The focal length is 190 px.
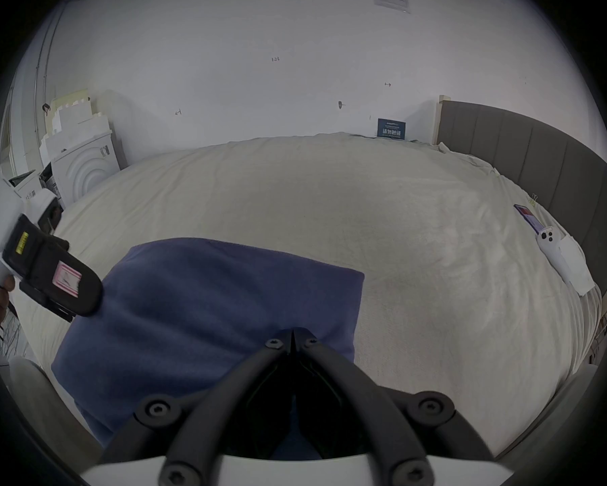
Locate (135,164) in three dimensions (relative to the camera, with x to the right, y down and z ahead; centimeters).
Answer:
(-104.6, -50.2, 83.2)

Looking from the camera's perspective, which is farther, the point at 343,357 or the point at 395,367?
the point at 395,367

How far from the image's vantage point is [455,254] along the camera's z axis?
19.2 centimetres

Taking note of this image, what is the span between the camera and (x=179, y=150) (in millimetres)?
1001

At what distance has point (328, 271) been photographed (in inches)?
5.52

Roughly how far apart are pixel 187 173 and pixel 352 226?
0.459 m

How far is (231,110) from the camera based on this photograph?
875 millimetres

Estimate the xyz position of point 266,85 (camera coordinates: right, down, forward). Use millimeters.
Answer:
(-191, -851, 795)

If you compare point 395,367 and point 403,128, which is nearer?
point 395,367

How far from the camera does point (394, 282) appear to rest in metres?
0.168

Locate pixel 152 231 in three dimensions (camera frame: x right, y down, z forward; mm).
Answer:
(-235, -19, 238)

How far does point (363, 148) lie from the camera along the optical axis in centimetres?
58.0

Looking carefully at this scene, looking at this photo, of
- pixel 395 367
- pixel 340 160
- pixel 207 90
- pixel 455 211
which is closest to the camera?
pixel 395 367

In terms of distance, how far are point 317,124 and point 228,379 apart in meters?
1.131

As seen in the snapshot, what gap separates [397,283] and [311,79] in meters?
1.089

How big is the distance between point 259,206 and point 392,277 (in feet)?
0.667

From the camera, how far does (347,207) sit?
27.1cm

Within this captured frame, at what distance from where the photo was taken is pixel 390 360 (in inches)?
4.47

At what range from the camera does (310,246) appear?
21.0cm

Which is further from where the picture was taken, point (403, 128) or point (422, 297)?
point (403, 128)

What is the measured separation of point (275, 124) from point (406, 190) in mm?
907

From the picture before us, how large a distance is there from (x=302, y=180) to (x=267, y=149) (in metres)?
0.339

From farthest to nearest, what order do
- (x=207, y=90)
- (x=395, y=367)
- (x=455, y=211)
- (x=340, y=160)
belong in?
1. (x=207, y=90)
2. (x=340, y=160)
3. (x=455, y=211)
4. (x=395, y=367)
